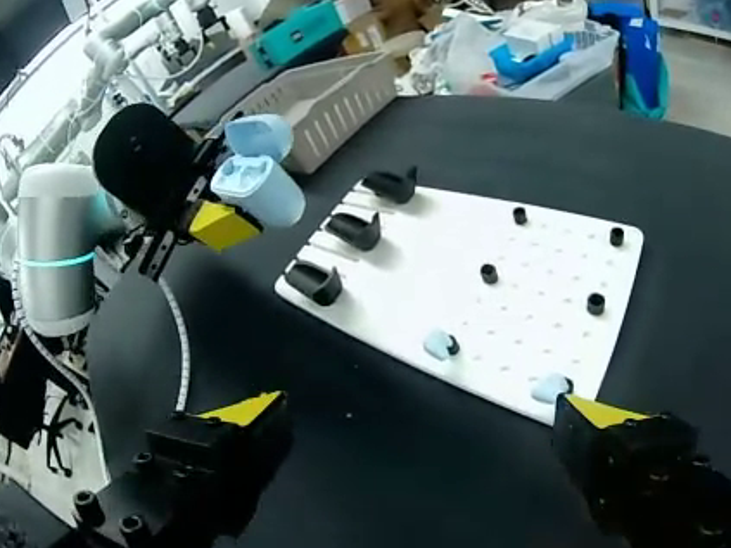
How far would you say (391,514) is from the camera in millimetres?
194

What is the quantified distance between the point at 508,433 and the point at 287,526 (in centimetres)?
17.1

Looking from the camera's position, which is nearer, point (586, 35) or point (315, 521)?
point (315, 521)

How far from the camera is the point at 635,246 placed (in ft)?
0.688

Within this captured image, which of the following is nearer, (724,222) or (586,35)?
(724,222)

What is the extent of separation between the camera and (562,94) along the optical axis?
57.3 centimetres

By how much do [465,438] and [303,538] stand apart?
137mm

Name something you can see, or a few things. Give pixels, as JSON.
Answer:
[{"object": "earbud", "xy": [550, 388]}]

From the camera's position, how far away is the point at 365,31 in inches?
94.62

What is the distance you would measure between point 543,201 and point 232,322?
1.092 ft

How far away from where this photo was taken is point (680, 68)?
4.449 ft

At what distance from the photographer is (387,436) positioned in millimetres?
228

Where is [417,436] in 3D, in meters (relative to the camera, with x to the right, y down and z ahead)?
(0.031, 0.106, 0.219)

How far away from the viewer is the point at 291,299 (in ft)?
1.135

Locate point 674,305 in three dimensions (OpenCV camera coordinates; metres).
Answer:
(0.204, 0.023, 0.179)

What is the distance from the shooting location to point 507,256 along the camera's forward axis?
0.853 feet

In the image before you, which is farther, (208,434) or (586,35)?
(586,35)

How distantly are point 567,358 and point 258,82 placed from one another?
1.411m
